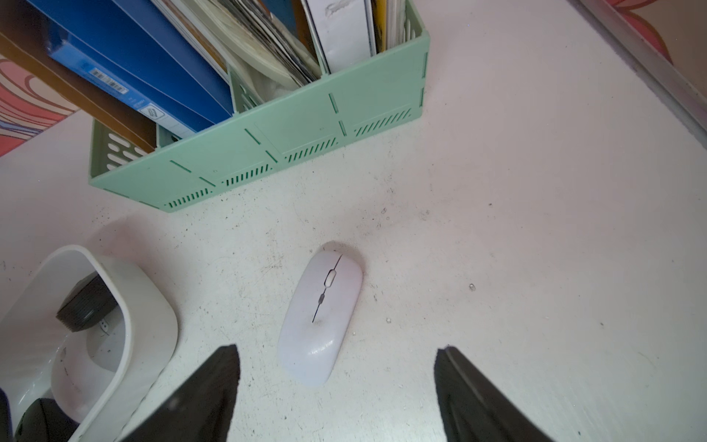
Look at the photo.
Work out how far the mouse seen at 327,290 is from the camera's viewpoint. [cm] around 22.3 cm
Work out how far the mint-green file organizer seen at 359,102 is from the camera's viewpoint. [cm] around 22.6 cm
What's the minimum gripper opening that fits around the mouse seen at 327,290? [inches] around 2.2 in
